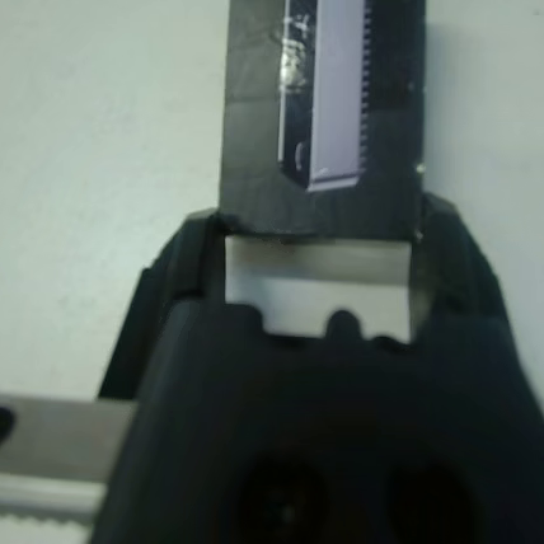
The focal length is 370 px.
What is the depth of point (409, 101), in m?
0.094
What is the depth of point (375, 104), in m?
0.095
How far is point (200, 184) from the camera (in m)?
0.127
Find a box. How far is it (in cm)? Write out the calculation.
Location: (323, 134)
Endpoints: (227, 84), (422, 87)
Apparent span = √((422 - 227)² + (87 - 84)²) = 195 px
True span ≈ 5.2 cm
Depth = focal length × true span / apparent span = 370 × 5.2 / 195 = 9.9 cm
